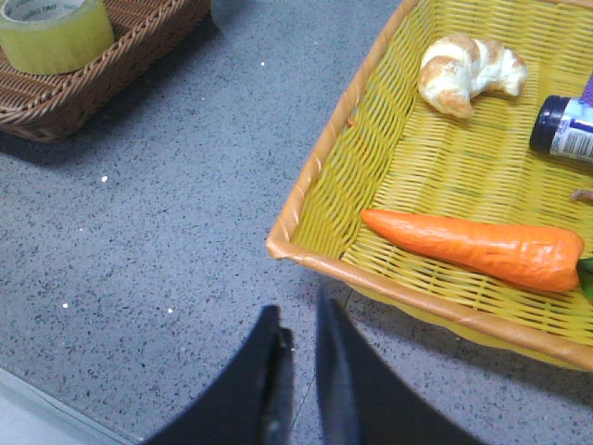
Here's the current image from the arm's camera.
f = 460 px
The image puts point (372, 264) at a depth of 323 mm.
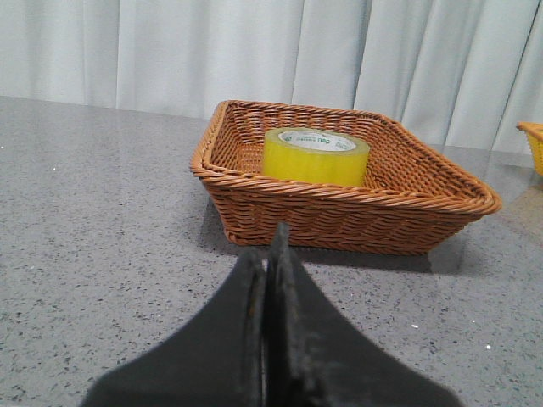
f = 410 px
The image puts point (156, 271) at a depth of 292 mm.
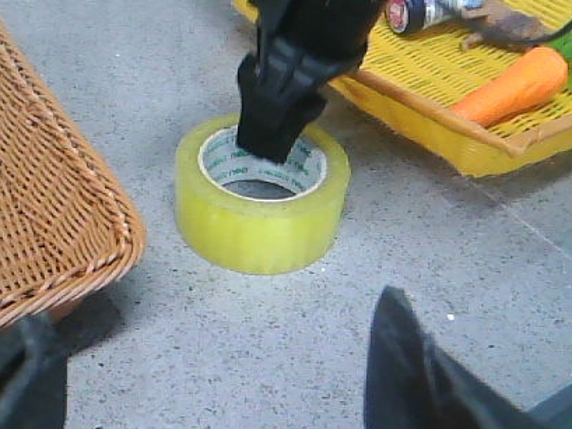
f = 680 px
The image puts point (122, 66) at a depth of 593 mm.
